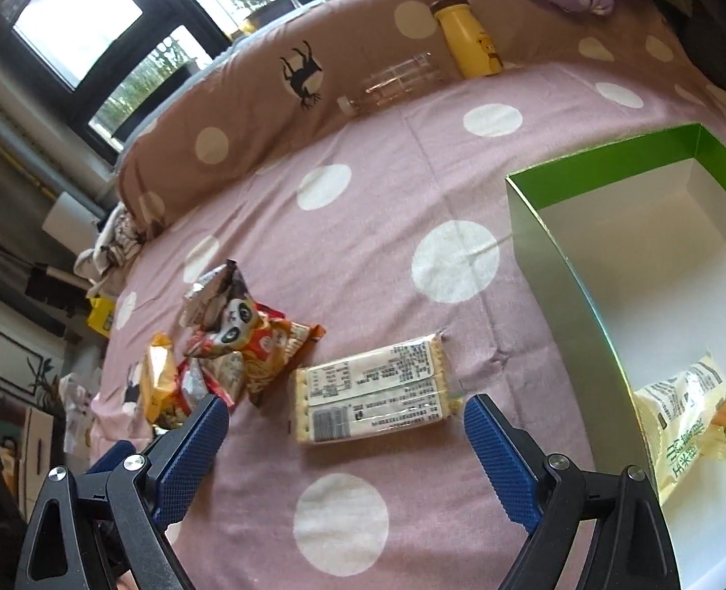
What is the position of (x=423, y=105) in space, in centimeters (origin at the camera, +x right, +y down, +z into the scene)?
(8.0, -24.5, 34.5)

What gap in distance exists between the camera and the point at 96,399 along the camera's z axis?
0.354 meters

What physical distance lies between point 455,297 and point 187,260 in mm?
367

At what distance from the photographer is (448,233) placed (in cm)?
23.3

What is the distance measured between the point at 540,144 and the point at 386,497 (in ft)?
1.023

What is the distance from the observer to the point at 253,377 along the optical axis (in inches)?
8.21

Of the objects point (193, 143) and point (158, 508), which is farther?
point (193, 143)

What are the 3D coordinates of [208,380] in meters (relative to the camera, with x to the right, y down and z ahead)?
(-0.143, 0.079, 0.258)

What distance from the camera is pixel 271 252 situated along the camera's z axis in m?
0.316

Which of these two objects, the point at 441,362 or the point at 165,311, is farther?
the point at 165,311

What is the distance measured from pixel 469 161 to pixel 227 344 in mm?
255

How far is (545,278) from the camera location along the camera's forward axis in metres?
0.145

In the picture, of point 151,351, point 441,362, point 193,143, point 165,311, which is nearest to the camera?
point 441,362

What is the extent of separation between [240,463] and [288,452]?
0.049 m

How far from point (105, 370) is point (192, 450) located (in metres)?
0.482

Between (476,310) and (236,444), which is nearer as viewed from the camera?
(476,310)

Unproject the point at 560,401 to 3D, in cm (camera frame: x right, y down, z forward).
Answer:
(11.1, 5.8, 14.2)

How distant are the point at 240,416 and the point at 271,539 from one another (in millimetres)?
105

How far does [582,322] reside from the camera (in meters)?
0.109

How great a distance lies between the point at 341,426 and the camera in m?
0.175

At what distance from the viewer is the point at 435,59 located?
1.172ft

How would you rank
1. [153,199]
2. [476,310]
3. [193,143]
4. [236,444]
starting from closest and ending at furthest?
[476,310], [236,444], [193,143], [153,199]

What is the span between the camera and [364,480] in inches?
6.51
